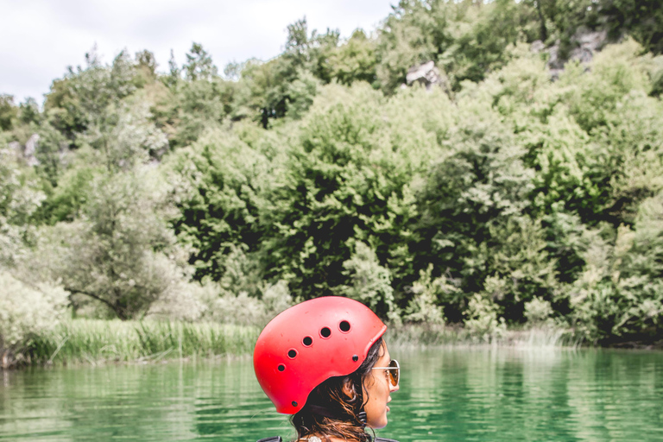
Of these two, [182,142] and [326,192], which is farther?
[182,142]

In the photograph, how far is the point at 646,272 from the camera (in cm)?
2886

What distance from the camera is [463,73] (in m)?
61.4

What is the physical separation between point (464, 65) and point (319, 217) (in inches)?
1243

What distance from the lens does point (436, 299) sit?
33.7 metres

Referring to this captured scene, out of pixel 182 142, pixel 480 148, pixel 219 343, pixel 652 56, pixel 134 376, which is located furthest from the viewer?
pixel 182 142

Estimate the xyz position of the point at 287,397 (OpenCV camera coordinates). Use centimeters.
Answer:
(-15, 59, 210)

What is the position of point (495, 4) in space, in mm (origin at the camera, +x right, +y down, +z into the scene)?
(16407, -21575, 62500)

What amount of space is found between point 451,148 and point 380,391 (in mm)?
33917

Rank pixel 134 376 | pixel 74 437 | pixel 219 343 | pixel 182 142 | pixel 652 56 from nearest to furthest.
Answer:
pixel 74 437 < pixel 134 376 < pixel 219 343 < pixel 652 56 < pixel 182 142

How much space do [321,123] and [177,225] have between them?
13332 millimetres

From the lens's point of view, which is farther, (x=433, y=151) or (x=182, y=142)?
(x=182, y=142)

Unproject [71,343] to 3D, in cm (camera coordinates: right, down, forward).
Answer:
(-708, 332, 1705)

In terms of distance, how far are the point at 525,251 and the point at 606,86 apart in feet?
48.9

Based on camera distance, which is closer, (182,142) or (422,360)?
(422,360)

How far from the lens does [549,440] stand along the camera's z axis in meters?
7.02

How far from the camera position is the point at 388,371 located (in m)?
2.19

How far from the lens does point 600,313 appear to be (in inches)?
1129

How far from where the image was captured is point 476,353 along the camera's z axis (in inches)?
938

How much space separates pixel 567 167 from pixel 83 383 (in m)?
28.6

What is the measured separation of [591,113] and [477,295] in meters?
15.8

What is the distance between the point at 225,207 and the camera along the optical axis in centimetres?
4378

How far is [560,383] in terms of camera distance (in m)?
12.6
